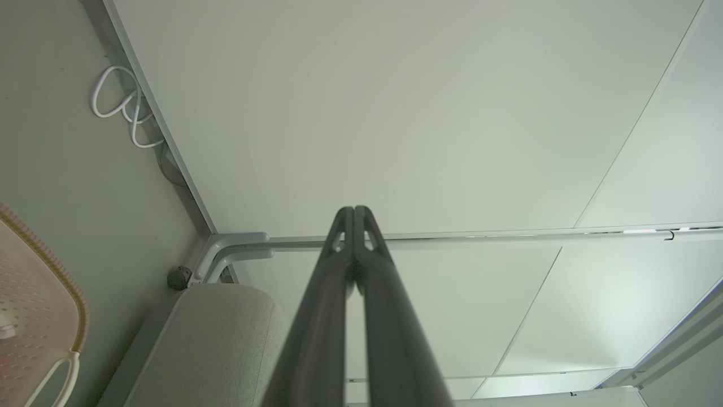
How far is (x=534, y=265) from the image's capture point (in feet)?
3.28

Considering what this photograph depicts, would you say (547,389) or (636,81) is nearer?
(636,81)

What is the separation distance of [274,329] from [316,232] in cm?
33.6

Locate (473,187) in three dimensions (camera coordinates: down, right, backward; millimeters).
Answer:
(-22, 317, -794)

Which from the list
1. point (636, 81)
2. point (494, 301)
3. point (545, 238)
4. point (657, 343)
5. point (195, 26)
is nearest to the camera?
point (195, 26)

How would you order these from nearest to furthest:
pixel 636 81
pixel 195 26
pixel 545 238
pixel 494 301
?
pixel 195 26 → pixel 636 81 → pixel 545 238 → pixel 494 301

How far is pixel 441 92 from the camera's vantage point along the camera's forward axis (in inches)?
24.78

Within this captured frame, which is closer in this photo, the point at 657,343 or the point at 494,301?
the point at 494,301

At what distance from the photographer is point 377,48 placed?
0.57 metres

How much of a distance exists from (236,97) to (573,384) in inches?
94.79

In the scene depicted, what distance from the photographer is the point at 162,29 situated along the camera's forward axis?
21.21 inches

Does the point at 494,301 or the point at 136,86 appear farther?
the point at 494,301

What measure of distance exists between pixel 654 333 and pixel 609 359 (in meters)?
0.30

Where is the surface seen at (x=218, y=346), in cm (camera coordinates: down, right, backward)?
(30.3, -28.9, -54.1)

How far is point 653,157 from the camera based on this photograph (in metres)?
0.74

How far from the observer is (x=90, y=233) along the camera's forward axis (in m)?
0.54

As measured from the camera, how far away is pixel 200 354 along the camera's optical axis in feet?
1.73

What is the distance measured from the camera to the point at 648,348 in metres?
1.44

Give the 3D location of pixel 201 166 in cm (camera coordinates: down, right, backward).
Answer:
(-7.8, -43.6, -74.1)

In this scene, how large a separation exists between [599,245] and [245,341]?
112.8 centimetres

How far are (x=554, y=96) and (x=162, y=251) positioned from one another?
1079 millimetres

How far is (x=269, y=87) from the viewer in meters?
0.62

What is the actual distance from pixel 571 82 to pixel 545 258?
628 millimetres
